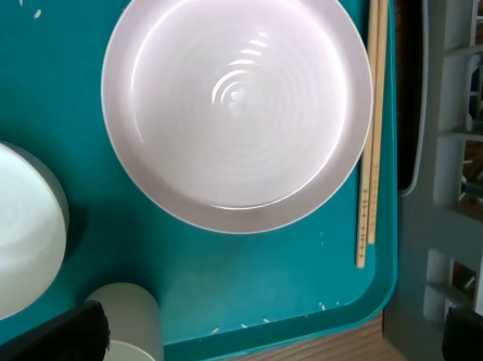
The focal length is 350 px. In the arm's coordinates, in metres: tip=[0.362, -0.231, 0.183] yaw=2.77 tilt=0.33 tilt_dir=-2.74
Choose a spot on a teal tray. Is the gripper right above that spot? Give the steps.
Teal tray: pixel (16, 72)
Spot straight below the gripper: (218, 187)
Error right in the image ≈ -0.126 m
Error up in the image ≈ 0.080 m
Image right, in the arm's axes = (cos(yaw), sin(yaw)) = (cos(2.77), sin(2.77)) = (-0.932, 0.363)
Image up, in the arm's axes = (-sin(yaw), cos(yaw)) = (-0.363, -0.932)
Move = error right × image right + error up × image up = -0.126 × (-0.932, 0.363) + 0.080 × (-0.363, -0.932) = (0.088, -0.120) m
New position = tip + move = (0.362, -0.231) + (0.088, -0.120) = (0.450, -0.351) m
Distance to move = √(0.088² + (-0.120)²) = 0.149 m
Lined up (within 0.02 m)? 0.149 ≥ 0.02, so no
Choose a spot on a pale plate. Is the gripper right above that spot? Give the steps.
Pale plate: pixel (238, 80)
Spot straight below the gripper: (218, 187)
Error right in the image ≈ 0.017 m
Error up in the image ≈ 0.077 m
Image right, in the arm's axes = (cos(yaw), sin(yaw)) = (cos(2.77), sin(2.77)) = (-0.932, 0.363)
Image up, in the arm's axes = (-sin(yaw), cos(yaw)) = (-0.363, -0.932)
Move = error right × image right + error up × image up = 0.017 × (-0.932, 0.363) + 0.077 × (-0.363, -0.932) = (-0.044, -0.066) m
New position = tip + move = (0.362, -0.231) + (-0.044, -0.066) = (0.318, -0.297) m
Distance to move = √((-0.044)² + (-0.066)²) = 0.079 m
Lined up (within 0.02 m)? 0.079 ≥ 0.02, so no
